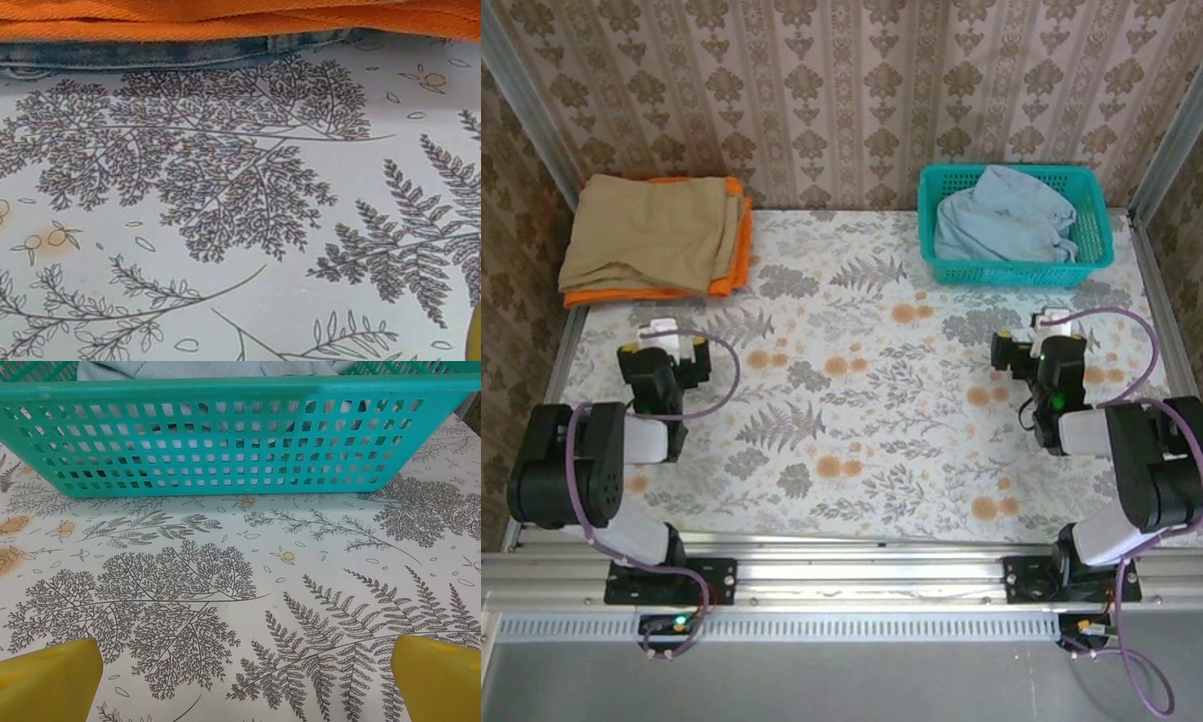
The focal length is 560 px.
the orange garment seen at (139,6) fingertip range - 14 cm
